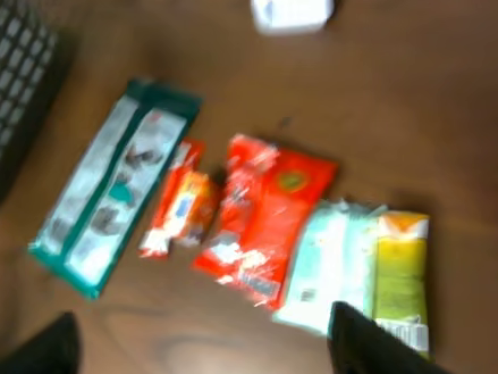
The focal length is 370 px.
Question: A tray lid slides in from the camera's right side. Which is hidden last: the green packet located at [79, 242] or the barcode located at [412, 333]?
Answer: The green packet.

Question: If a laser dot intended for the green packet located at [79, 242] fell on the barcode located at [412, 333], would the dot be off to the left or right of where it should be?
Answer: Right.

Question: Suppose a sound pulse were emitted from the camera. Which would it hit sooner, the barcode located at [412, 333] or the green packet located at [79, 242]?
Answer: The barcode.

